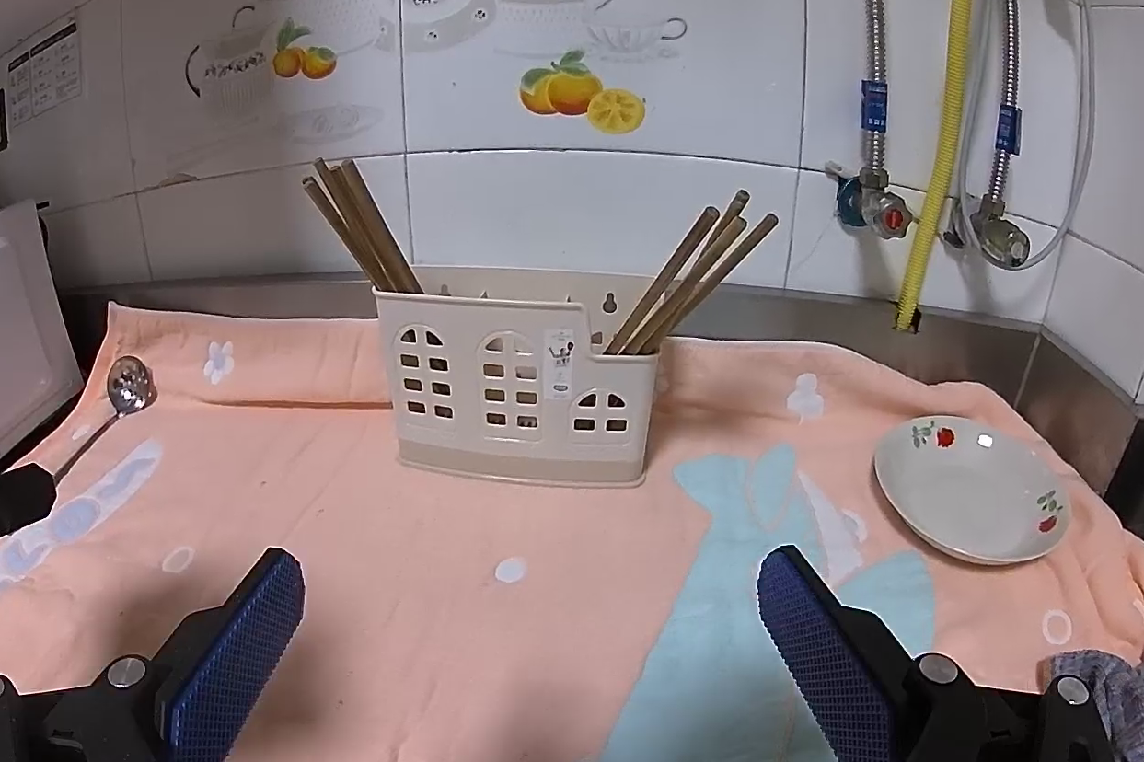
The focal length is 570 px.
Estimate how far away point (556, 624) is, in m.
0.304
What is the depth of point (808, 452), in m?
0.438
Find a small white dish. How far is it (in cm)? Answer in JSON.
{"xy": [970, 489], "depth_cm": 36.1}
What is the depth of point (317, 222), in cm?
48.5
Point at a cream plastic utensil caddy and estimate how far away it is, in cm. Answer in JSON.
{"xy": [505, 385], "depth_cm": 38.2}
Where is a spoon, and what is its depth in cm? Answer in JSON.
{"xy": [132, 388], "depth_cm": 50.7}
